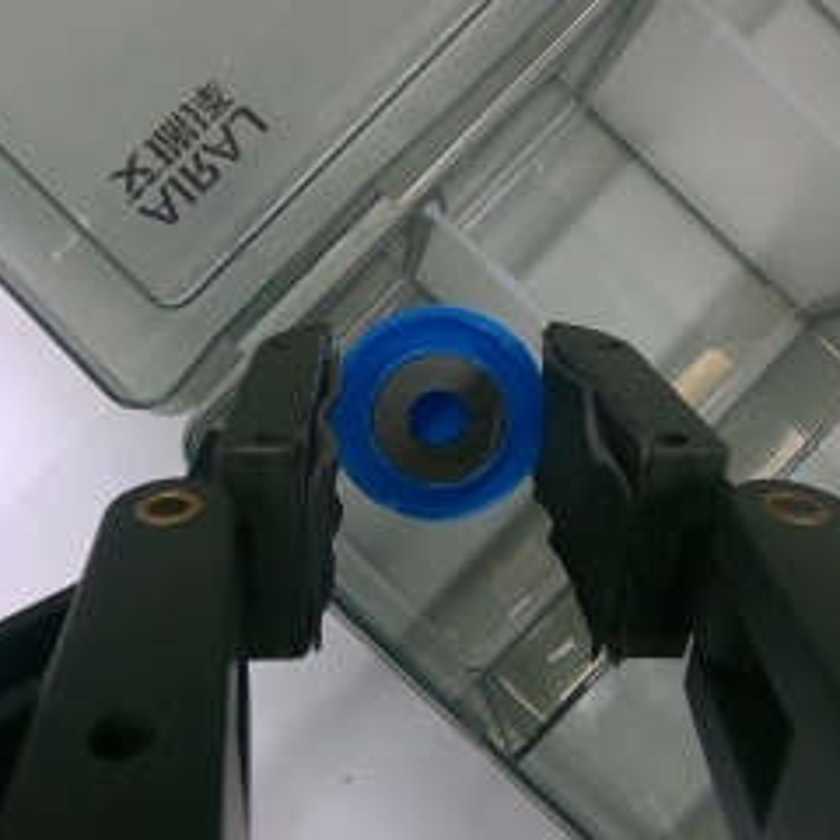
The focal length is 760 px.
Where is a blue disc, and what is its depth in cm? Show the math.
Pixel: (446, 337)
Opposite edges: (437, 309), (437, 519)
Size in pixels = 519 - 309 = 210 px
Actual size ≈ 2.7 cm
Depth = focal length × actual size / size in pixels = 760 × 2.7 / 210 = 9.8 cm
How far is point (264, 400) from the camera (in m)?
0.08
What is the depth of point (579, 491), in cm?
8.7
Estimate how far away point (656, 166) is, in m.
0.15
